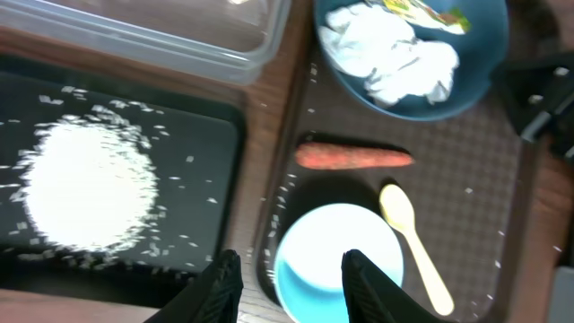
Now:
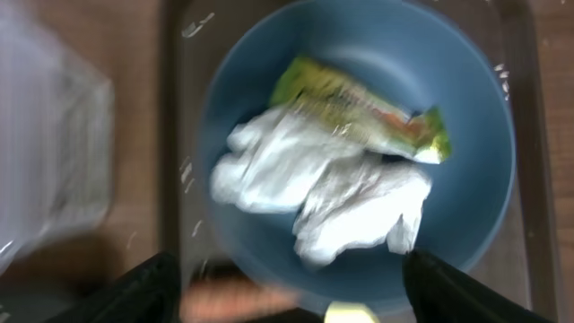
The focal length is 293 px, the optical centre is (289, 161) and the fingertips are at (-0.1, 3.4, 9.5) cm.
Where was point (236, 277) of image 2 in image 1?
[332, 143]
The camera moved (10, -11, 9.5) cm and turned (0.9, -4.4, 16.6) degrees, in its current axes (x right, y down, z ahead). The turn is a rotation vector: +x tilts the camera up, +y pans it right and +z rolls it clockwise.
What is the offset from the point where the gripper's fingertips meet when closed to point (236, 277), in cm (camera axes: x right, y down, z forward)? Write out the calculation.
In image 1: (332, 143)
Lens distortion: small
Corrected for the turn = (332, 143) rotated by (-0.9, 4.4, -16.6) degrees = (349, 132)
Shift in y = 132 − 277 = -145 px
Pixels from centre = 132 − 161 = -29 px
Depth = (focal length × move down − pixels from centre × move ahead) / shift = (293 × (-11) − (-29) × 9.5) / (-145) = (-3223 − (-275.5)) / (-145) = -2947.5 / (-145) = 20.3 cm
Right of the camera = (x − centre x) × depth / focal length = (236 − 289) × 20.3 / 293 = -3.7 cm
Down from the camera = (y − centre y) × depth / focal length = (277 − 161) × 20.3 / 293 = 8.0 cm
Offset = (right, down, depth) − fingertips = (-3.7, 8.0, 20.3) − (-0.1, 3.4, 9.5) = (-3.6, 4.6, 10.8) cm
Is that point where the fingertips would close? no
